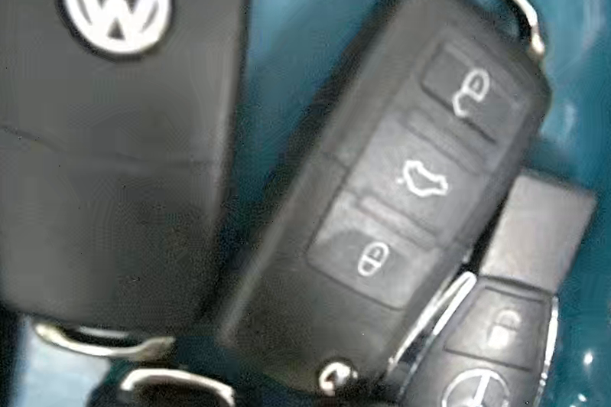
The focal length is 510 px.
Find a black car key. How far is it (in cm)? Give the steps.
Location: (406, 170)
Opposite edges: (320, 133), (480, 231)
Apparent size = √((480 - 320)² + (231 - 133)²) = 188 px
True size ≈ 3.1 cm
Depth = focal length · true size / apparent size = 510 · 3.1 / 188 = 8.4 cm
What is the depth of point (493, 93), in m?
0.079
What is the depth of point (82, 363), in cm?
9.8
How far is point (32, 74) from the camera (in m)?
0.068
